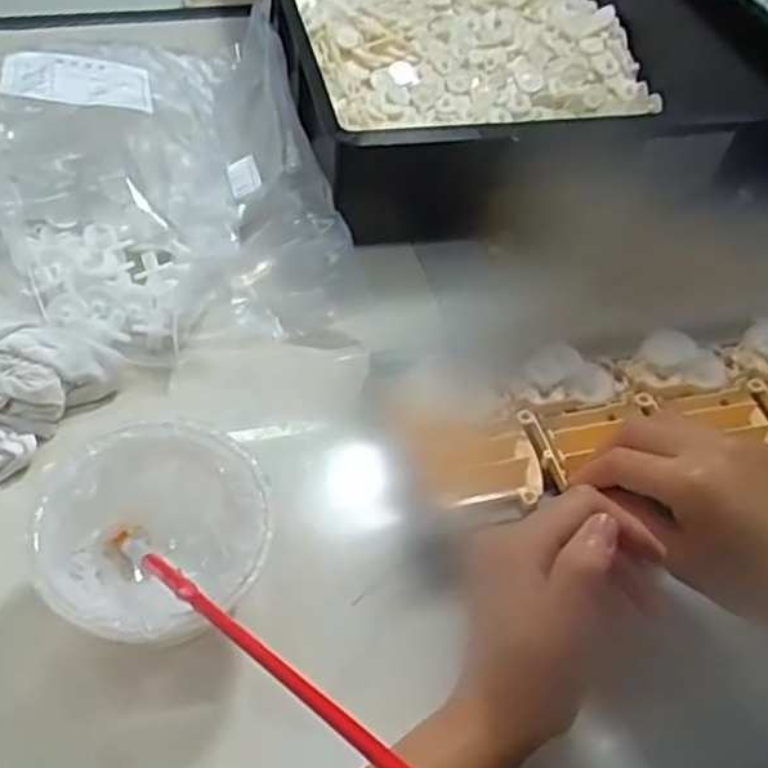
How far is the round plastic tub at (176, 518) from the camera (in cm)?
40.2
